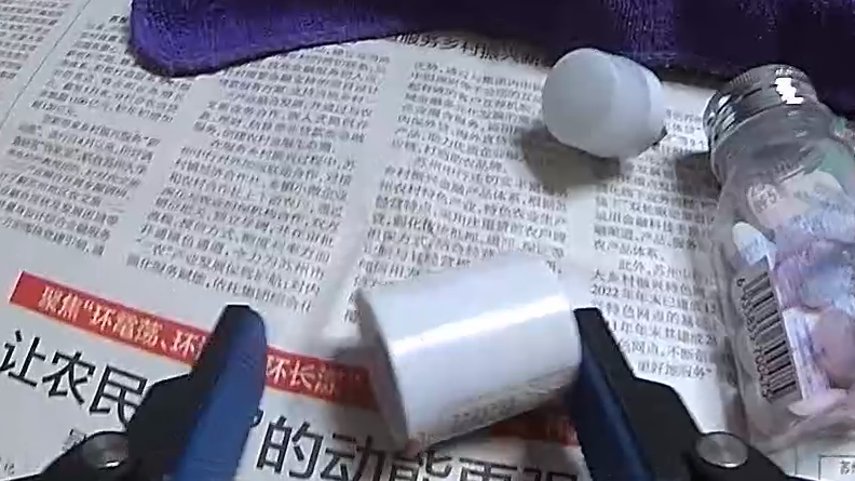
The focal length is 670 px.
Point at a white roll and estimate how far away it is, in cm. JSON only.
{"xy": [473, 346], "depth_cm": 10.0}
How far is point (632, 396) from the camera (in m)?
0.09
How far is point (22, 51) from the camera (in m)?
0.17
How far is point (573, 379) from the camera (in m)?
0.10
